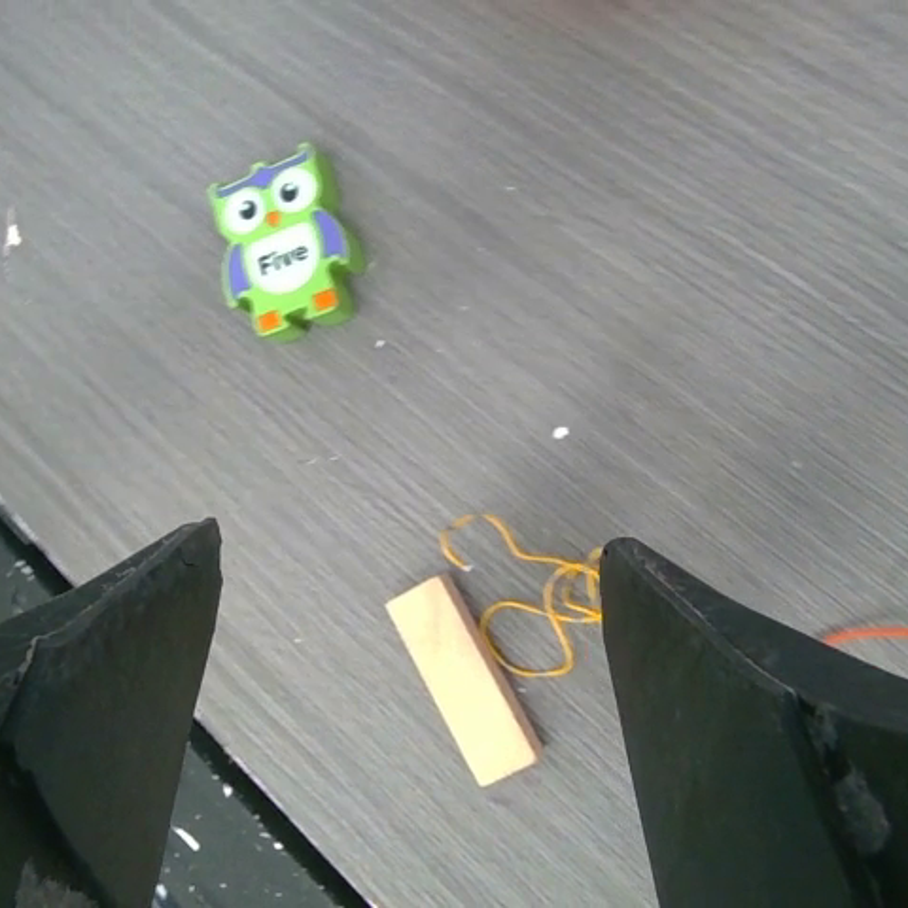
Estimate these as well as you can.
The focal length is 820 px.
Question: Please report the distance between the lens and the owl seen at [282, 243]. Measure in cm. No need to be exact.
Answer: The owl seen at [282, 243] lies at roughly 32 centimetres from the camera.

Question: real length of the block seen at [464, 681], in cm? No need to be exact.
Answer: In the real world, the longest dimension of the block seen at [464, 681] is about 8 centimetres.

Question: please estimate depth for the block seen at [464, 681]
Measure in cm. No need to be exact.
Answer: The camera is separated from the block seen at [464, 681] by 30 centimetres.

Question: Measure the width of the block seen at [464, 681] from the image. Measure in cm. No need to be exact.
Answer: The physical width of the block seen at [464, 681] comes out to 3 centimetres.

